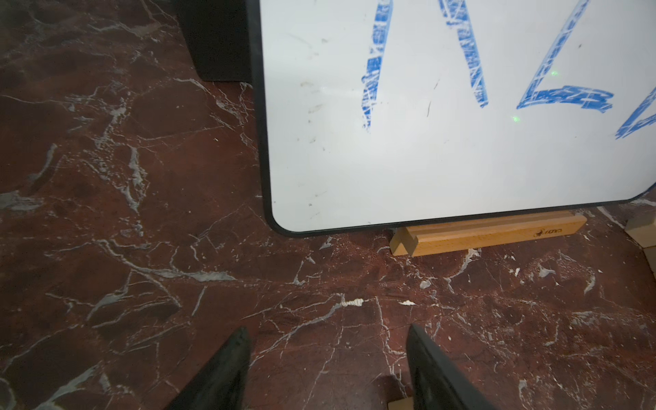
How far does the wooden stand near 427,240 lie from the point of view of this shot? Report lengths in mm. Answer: 182 millimeters
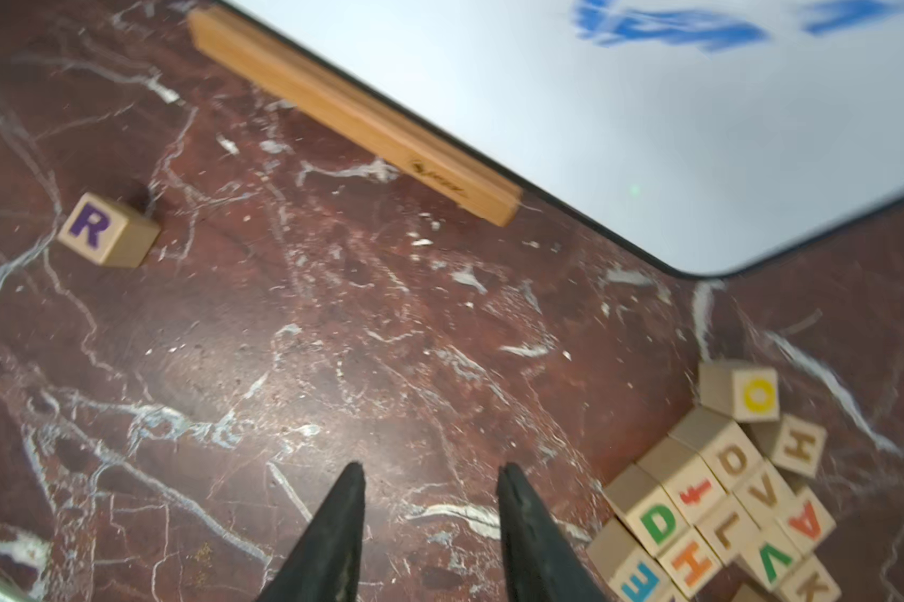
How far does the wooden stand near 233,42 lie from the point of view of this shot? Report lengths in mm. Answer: 186 millimeters
